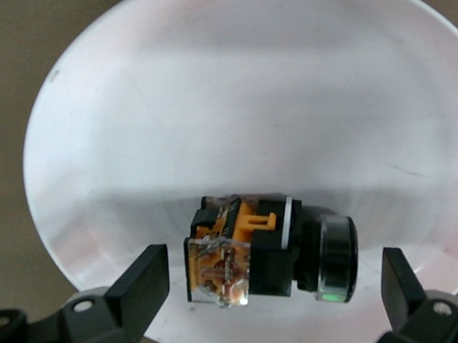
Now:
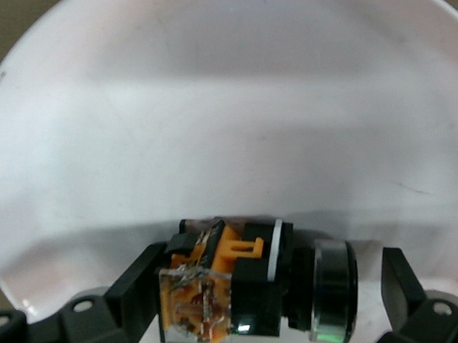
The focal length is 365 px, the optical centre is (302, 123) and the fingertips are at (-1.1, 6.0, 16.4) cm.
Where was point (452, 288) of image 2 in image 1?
[441, 258]
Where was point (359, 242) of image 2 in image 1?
[360, 216]
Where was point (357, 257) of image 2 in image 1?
[358, 230]
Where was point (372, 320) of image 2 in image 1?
[369, 286]
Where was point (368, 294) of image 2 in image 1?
[366, 263]
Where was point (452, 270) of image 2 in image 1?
[441, 241]
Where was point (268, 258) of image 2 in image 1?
[281, 230]
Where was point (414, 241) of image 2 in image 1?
[408, 216]
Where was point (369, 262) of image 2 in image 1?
[368, 234]
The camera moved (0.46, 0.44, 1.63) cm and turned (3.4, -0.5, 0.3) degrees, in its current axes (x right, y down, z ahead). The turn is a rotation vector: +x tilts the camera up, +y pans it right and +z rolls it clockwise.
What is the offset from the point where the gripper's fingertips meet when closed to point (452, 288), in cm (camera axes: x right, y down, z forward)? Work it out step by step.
Same point in image 1: (441, 258)
Lens distortion: small
With the camera's turn undone = (441, 258) rotated by (-3.4, 0.5, -0.3) degrees = (449, 283)
Shift in y = 283 − 288 = -5 px, too small to triangulate
Depth by eye ≈ 14.6 cm
Right of the camera = (x − centre x) × depth ÷ focal length = (452 − 302) × 14.6 ÷ 365 = 6.0 cm
Down from the camera = (y − centre y) × depth ÷ focal length = (288 − 123) × 14.6 ÷ 365 = 6.6 cm
From the fingertips = (right, down, depth) − fingertips = (6.0, 6.6, 14.6) − (-1.1, 6.0, 16.4) = (7.1, 0.6, -1.8) cm
Would the fingertips close on that exact spot? no
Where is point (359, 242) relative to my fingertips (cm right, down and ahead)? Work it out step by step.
Same point in image 1: (360, 216)
Lens distortion: small
With the camera's turn undone = (360, 216) rotated by (-3.4, 0.5, -0.3) degrees = (365, 239)
Shift in x = 365 − 359 = 6 px, too small to triangulate
Depth by eye ≈ 14.5 cm
Right of the camera = (x − centre x) × depth ÷ focal length = (359 − 302) × 14.5 ÷ 365 = 2.3 cm
Down from the camera = (y − centre y) × depth ÷ focal length = (242 − 123) × 14.5 ÷ 365 = 4.7 cm
From the fingertips = (right, down, depth) − fingertips = (2.3, 4.7, 14.5) − (-1.1, 6.0, 16.4) = (3.4, -1.3, -1.9) cm
Would the fingertips close on that exact spot? maybe
